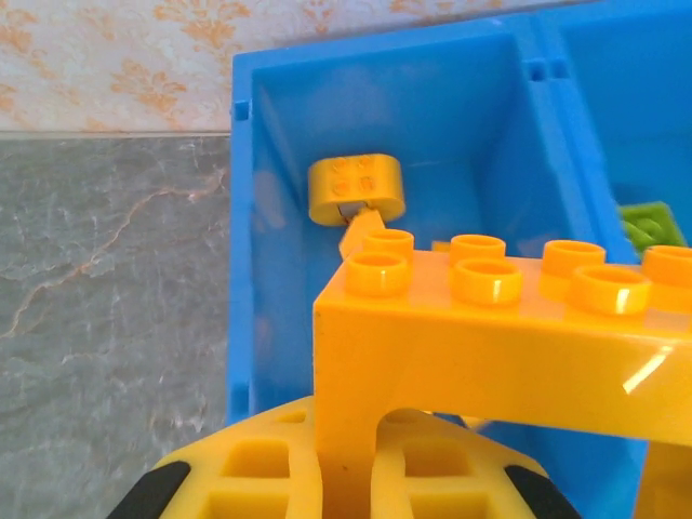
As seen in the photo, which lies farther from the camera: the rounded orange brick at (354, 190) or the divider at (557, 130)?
The rounded orange brick is further.
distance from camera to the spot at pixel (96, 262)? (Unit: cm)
Its depth is about 31.7 centimeters.
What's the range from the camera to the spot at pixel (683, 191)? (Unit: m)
The depth is 0.281 meters.
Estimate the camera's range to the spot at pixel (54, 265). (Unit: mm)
I'd say 320 millimeters.
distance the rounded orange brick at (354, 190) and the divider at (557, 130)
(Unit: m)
Close to 0.118 meters.
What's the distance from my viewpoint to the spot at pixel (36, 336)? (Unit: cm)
Roughly 30.2 centimeters.
